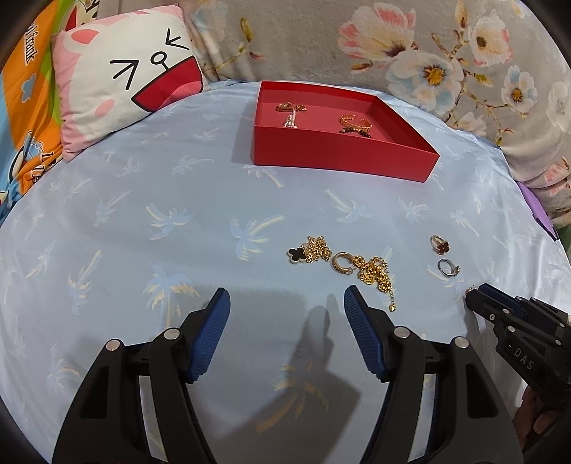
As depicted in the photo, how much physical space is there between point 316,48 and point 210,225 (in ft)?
1.631

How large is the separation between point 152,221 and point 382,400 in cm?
22.2

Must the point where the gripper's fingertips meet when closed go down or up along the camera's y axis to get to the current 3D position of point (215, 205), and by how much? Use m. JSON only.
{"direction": "up", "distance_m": 0.058}

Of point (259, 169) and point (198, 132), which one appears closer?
point (259, 169)

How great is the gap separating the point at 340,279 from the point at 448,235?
155mm

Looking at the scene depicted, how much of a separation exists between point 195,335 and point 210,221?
118 millimetres

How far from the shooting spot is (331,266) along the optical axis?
6.30 inches

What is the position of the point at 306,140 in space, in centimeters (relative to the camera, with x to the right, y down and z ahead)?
(2.2, -9.6, 21.7)

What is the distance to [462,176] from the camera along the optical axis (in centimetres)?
30.1

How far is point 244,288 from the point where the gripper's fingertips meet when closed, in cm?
2.9

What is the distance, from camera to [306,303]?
13.9 centimetres

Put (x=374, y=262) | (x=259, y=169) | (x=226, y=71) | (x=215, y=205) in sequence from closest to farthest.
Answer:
(x=374, y=262), (x=215, y=205), (x=259, y=169), (x=226, y=71)

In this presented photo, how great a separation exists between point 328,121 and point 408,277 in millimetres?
304

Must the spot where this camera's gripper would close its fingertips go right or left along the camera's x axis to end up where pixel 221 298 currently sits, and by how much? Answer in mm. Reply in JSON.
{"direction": "left", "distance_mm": 32}

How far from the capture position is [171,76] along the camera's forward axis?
0.323 metres

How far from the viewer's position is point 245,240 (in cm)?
16.8

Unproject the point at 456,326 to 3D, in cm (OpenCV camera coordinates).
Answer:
(14.3, 7.9, 12.9)

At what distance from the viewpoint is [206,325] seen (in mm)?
82

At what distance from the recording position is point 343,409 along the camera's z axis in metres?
0.093

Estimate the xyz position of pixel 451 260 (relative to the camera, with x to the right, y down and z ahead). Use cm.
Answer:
(16.9, 2.9, 17.5)

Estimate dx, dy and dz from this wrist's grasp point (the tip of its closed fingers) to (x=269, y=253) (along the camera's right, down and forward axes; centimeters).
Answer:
(-1.2, -1.8, 3.2)

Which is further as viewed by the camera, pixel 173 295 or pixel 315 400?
pixel 173 295

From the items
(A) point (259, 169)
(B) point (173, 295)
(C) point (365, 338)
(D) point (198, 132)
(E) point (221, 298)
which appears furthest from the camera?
(D) point (198, 132)

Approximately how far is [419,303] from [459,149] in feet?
1.478

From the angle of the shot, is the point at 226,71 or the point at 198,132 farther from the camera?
the point at 226,71

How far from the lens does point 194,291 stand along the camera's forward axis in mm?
135

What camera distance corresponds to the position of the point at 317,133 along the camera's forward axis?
0.693 feet
